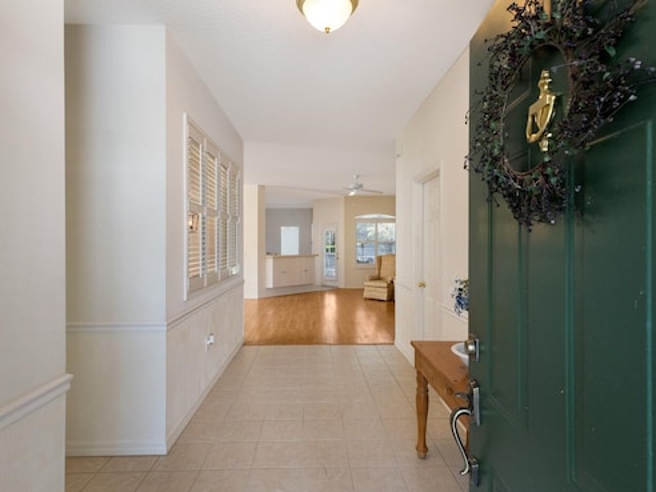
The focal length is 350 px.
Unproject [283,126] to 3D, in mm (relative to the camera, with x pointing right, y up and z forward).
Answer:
(-530, 1430, 4163)

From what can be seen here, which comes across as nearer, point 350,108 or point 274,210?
point 350,108

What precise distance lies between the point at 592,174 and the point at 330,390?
3.06 meters

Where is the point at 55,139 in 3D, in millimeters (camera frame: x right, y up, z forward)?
(-1018, 399, 1310)

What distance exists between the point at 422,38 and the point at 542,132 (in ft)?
6.58

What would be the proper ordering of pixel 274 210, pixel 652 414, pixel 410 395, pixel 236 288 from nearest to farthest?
pixel 652 414, pixel 410 395, pixel 236 288, pixel 274 210

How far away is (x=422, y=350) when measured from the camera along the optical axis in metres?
2.23

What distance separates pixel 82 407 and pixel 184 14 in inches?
100

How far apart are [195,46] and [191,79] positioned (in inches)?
12.8

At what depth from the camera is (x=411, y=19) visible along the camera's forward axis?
2.13 metres

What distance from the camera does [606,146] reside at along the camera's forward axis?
0.62 m

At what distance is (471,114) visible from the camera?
3.85 ft

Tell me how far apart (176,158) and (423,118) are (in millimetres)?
2325

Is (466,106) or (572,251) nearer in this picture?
(572,251)

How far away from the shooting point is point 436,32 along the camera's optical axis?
7.44ft

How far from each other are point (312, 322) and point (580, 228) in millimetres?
5657

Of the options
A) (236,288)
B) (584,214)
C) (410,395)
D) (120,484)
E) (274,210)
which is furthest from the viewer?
(274,210)

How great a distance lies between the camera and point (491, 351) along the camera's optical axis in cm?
106

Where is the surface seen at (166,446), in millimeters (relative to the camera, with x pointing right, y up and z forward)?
(-1050, -1297, 2300)

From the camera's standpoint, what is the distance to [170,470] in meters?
2.15

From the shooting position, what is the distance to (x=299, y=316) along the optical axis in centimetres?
658

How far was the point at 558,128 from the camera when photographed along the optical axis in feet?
2.16

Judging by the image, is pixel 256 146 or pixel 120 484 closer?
pixel 120 484
